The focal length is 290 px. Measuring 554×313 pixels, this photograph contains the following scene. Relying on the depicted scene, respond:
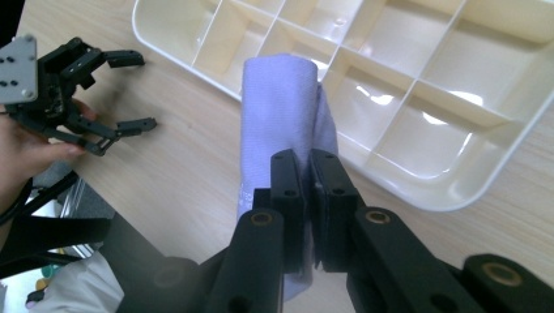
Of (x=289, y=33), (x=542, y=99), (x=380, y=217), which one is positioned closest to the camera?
(x=380, y=217)

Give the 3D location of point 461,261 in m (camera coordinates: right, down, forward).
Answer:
(0.139, 0.079, 0.212)

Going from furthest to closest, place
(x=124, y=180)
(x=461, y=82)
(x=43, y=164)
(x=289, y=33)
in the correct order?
(x=124, y=180)
(x=43, y=164)
(x=289, y=33)
(x=461, y=82)

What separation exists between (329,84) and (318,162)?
0.476ft

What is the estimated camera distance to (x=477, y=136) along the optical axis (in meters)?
0.203

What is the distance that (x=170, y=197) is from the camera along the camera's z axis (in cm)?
32.6

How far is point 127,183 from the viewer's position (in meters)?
0.355

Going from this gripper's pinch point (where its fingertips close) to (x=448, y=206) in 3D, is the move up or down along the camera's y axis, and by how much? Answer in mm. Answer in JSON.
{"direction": "down", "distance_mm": 20}

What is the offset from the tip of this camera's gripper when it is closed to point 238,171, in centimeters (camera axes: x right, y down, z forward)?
(-4.8, 0.9, 17.7)

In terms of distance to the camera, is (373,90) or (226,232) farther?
(226,232)

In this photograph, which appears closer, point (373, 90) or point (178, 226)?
point (373, 90)

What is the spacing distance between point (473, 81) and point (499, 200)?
0.088 metres

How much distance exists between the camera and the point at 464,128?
208 millimetres

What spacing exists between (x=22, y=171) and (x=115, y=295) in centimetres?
22.4

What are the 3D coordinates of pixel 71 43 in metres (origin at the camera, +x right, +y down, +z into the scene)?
(-0.223, -0.122, 0.306)

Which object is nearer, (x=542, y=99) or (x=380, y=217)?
(x=380, y=217)

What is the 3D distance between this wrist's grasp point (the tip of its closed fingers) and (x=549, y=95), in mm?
127

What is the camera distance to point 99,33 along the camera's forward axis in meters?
0.378

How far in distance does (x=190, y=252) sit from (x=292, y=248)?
27.0cm

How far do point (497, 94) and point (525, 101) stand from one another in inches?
1.86

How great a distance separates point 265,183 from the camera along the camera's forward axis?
10.6cm

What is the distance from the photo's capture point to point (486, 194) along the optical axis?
0.205 metres

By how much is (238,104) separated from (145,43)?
0.098 metres

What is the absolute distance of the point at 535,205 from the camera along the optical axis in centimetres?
19.5

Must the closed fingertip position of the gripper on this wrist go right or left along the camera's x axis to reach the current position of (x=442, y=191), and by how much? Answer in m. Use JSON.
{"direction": "right", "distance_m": 0.101}

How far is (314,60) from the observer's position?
0.256 metres

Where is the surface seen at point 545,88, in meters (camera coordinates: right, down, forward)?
(0.137, -0.035, 0.143)
